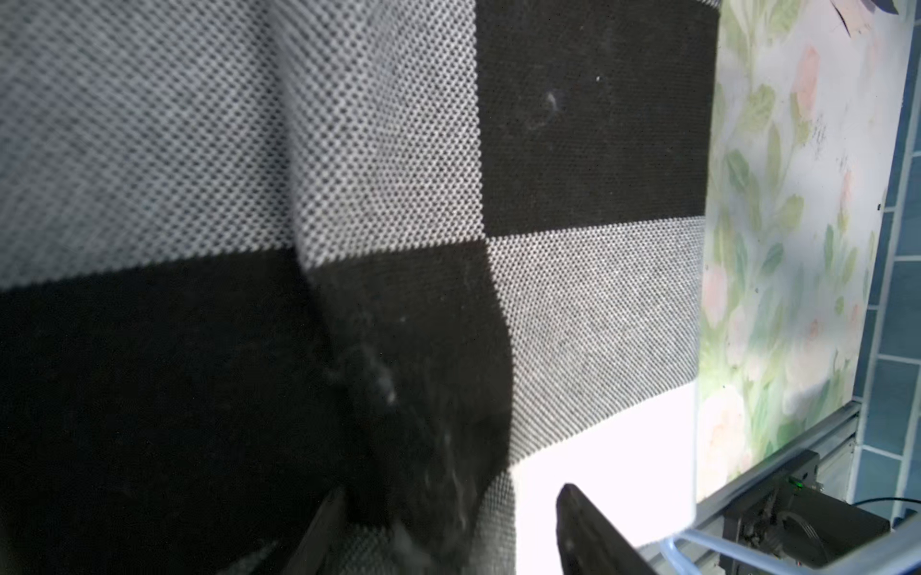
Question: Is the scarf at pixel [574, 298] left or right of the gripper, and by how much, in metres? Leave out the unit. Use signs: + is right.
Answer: 0.05

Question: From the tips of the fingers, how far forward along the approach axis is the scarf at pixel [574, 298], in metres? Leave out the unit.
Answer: 0.05

